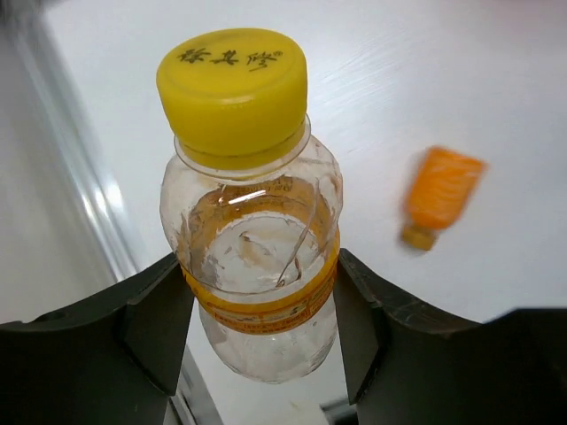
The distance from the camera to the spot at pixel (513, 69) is 0.422m.
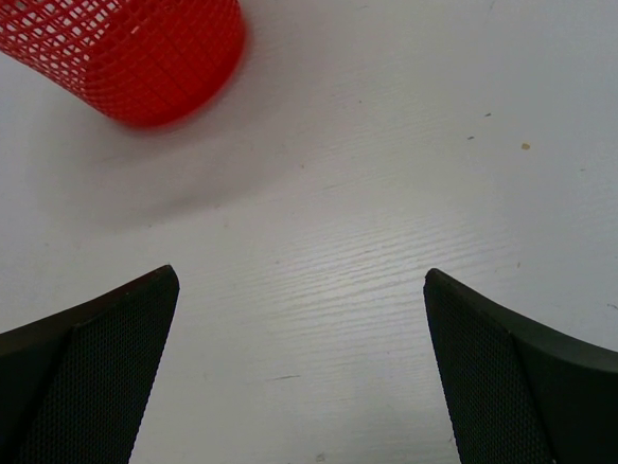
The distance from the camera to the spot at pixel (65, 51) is 0.314m.
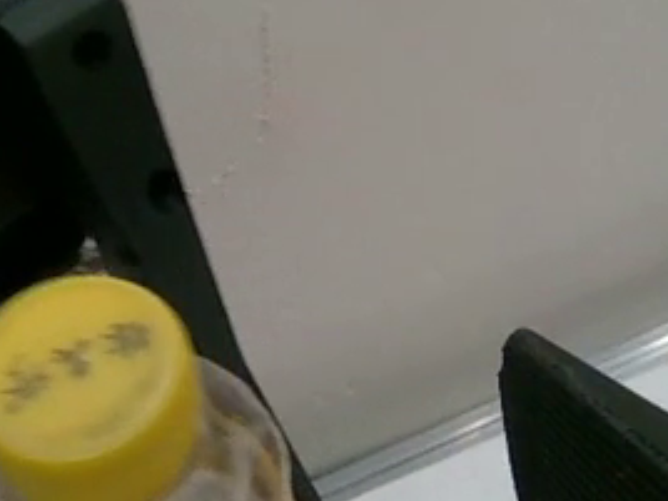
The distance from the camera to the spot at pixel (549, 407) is 0.126m.
